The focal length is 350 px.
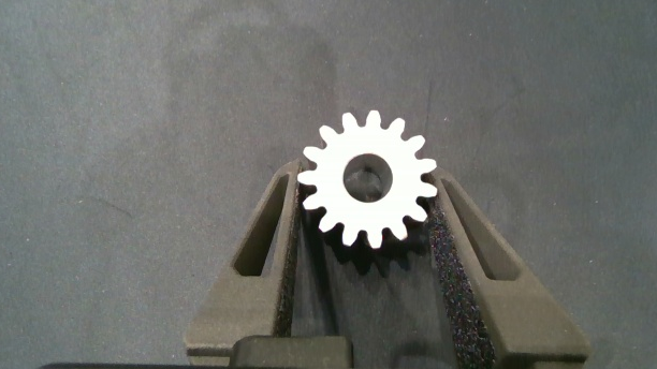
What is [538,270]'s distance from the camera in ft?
0.43

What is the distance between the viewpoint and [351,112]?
0.14 meters

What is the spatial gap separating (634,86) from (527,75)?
44 millimetres

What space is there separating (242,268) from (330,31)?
0.338 feet

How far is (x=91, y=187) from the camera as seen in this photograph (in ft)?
0.44

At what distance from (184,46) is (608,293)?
0.626 feet

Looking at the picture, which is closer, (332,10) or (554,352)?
(554,352)

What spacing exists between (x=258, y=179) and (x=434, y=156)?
68 mm

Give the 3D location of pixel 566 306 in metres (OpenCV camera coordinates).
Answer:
(0.089, 0.046, 0.129)

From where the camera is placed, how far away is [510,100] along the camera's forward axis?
13.7 centimetres

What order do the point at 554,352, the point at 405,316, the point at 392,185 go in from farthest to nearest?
1. the point at 405,316
2. the point at 392,185
3. the point at 554,352

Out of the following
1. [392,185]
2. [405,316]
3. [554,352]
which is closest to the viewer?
[554,352]

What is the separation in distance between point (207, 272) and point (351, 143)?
7.3cm

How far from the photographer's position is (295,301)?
129 millimetres

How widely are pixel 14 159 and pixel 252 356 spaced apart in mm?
138

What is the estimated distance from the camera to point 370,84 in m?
0.14

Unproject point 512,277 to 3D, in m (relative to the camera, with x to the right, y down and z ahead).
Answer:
(0.043, 0.022, 0.080)

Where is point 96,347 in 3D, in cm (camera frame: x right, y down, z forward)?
(-8.5, 6.0, 12.8)

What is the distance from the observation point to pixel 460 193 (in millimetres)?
102

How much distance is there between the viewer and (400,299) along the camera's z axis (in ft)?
0.42

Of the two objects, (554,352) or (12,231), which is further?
(12,231)

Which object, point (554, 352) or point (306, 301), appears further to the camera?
point (306, 301)

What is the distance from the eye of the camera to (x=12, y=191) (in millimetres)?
134
